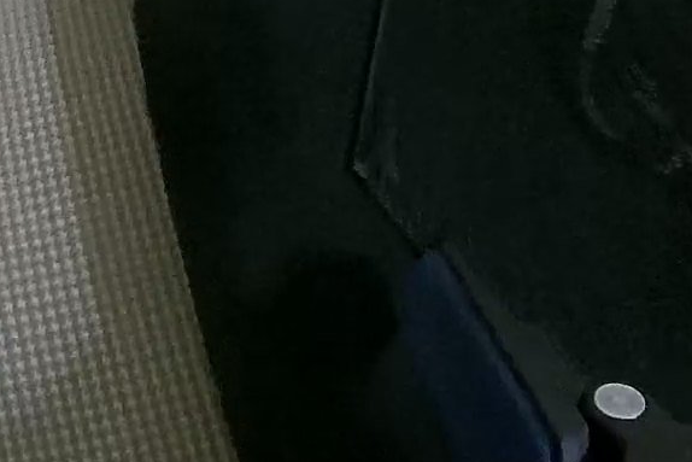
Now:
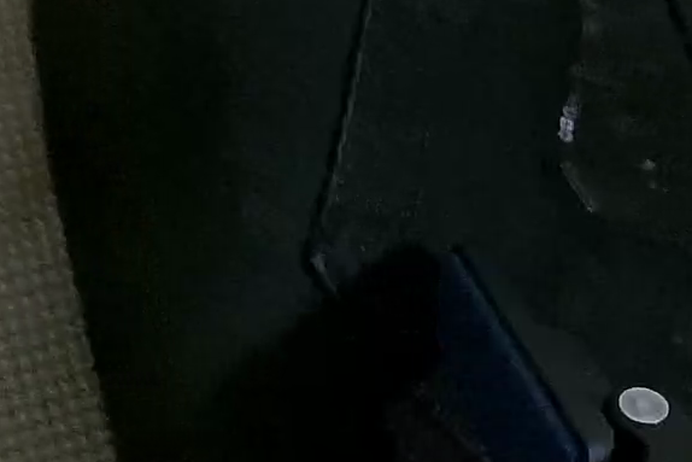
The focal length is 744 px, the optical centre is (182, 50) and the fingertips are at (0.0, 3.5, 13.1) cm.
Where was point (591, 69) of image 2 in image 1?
[606, 34]
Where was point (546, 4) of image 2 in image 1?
out of view
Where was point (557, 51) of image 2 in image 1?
[572, 20]
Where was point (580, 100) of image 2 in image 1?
[596, 63]
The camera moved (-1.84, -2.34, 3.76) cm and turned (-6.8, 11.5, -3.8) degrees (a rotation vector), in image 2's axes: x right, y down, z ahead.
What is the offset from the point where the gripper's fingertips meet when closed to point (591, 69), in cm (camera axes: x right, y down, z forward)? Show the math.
Match in image 1: (606, 34)
Lens distortion: large, but it has little effect on this depth
Corrected for the turn = (606, 34) rotated by (6.8, -11.5, 3.8) degrees = (431, -29)
Shift in x = 431 - 591 = -160 px
Pixels from centre = 431 - 182 = 249 px
Depth = (focal length · move right - pixels from centre · move ahead) / shift = (744 · (-1.84) - 249 · 3.76) / (-160) = (-1368.96 - 936.24) / (-160) = -2305.2 / (-160) = 14.4 cm
Right of the camera ≈ 8.9 cm
Down from the camera ≈ 0.4 cm
Offset = (right, down, depth) - fingertips = (8.9, 0.4, 14.4) - (0.0, 3.5, 13.1) = (8.9, -3.1, 1.3) cm
Would closing now pinch that exact spot? no
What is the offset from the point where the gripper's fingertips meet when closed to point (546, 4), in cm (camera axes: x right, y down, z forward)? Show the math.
Match in image 1: out of view, so can't triangulate
Estimated depth ≈ 14.7 cm
Right of the camera ≈ 7.9 cm
Down from the camera ≈ -1.0 cm
Offset = (right, down, depth) - fingertips = (7.9, -1.0, 14.7) - (0.0, 3.5, 13.1) = (7.9, -4.5, 1.6) cm
Would closing now pinch that exact spot? no
